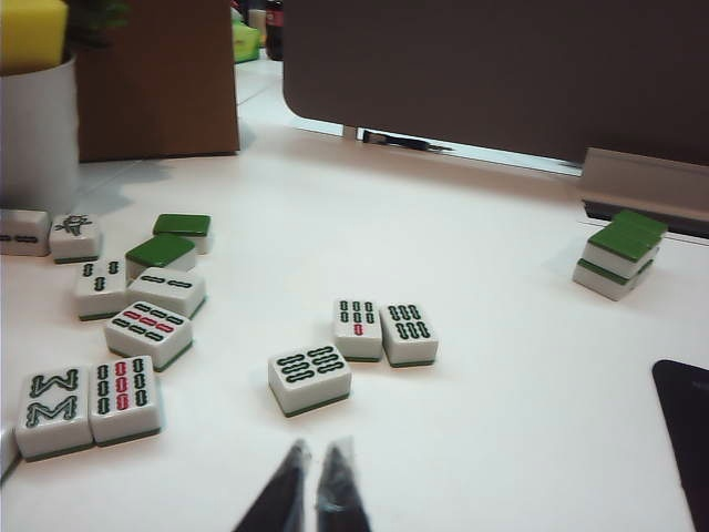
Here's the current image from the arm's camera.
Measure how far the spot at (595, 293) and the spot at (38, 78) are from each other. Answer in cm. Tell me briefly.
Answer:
Somewhere around 49.8 cm.
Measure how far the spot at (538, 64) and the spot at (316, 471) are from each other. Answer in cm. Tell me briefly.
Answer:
Somewhere around 56.5 cm.
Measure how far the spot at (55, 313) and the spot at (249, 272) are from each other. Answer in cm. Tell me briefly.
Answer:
Somewhere around 14.6 cm.
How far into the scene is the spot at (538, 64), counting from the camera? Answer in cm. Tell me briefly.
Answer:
Approximately 63.1 cm.
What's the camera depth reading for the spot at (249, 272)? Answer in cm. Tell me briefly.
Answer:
I'd say 43.8 cm.
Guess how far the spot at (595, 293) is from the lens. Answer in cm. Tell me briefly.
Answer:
Somewhere near 45.8 cm.
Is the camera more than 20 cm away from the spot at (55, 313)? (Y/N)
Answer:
Y.
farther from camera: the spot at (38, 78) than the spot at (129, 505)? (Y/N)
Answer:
Y.
